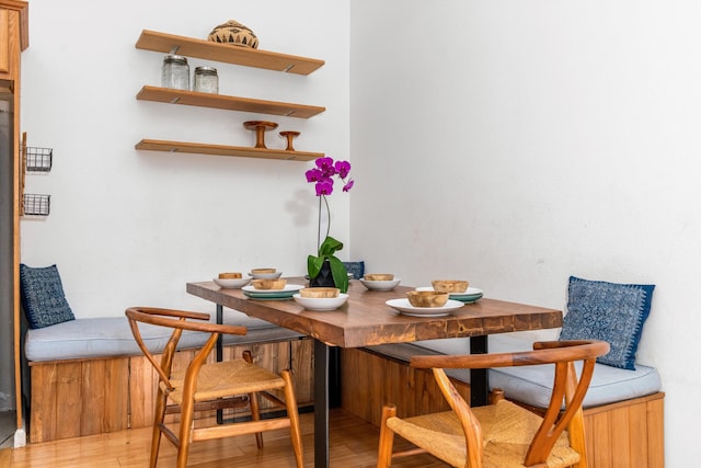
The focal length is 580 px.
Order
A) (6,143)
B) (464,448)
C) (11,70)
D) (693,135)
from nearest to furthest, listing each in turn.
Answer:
(464,448) → (693,135) → (11,70) → (6,143)

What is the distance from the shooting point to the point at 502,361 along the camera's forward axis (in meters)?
1.29

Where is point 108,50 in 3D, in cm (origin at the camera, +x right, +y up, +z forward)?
(-149, 113, 356)

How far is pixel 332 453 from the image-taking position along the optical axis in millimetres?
2602

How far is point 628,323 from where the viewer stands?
218 cm

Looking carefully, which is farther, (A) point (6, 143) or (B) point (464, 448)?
(A) point (6, 143)

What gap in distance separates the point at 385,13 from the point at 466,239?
1.76 m

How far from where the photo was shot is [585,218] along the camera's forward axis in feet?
8.30

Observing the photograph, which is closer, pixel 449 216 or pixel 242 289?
pixel 242 289

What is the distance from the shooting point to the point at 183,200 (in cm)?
378

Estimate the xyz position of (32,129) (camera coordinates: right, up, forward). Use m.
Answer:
(-1.84, 0.60, 3.34)

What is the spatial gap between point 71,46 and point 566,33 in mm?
2792

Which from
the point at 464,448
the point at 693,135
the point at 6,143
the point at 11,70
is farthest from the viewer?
the point at 6,143

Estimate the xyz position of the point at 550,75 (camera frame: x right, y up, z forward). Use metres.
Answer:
(0.94, 0.74, 2.71)

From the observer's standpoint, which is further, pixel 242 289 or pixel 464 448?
pixel 242 289

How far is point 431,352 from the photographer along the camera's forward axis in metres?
2.58

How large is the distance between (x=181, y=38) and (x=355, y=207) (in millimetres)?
1674

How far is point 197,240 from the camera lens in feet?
12.5

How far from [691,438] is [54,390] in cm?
275

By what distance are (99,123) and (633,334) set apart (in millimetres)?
3112

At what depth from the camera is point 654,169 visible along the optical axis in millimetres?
2242

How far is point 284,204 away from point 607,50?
2.37 metres

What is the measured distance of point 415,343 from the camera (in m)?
2.70
